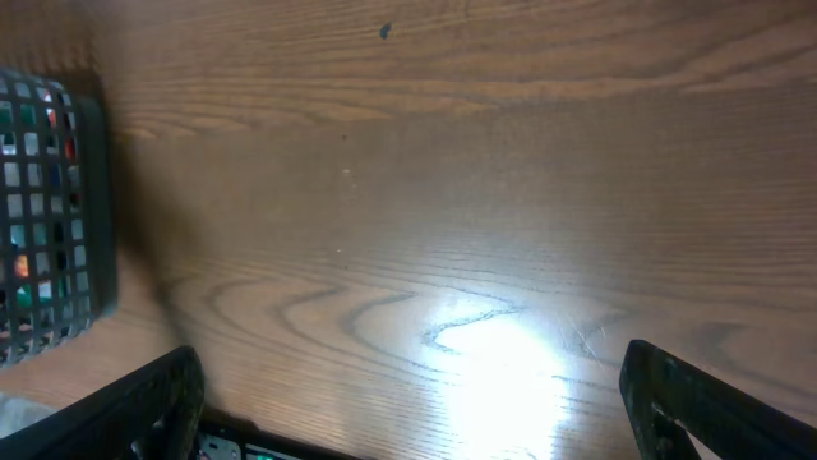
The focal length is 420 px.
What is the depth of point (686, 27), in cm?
31.3
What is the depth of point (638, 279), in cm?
34.5
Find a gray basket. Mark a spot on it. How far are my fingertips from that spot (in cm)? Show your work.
Where the fingertips would meet: at (403, 380), depth ≈ 9.5 cm
Gray basket: at (58, 267), depth ≈ 53.2 cm
Forward = object depth - fingertip depth = 53.2 - 9.5 = 43.7 cm
Right of the fingertips ≈ -44.9 cm
Down from the fingertips ≈ 1.6 cm
Distance = √(forward² + right² + down²) = √(43.7² + (-44.9)² + 1.6²) = 62.7 cm
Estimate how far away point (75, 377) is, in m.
0.682
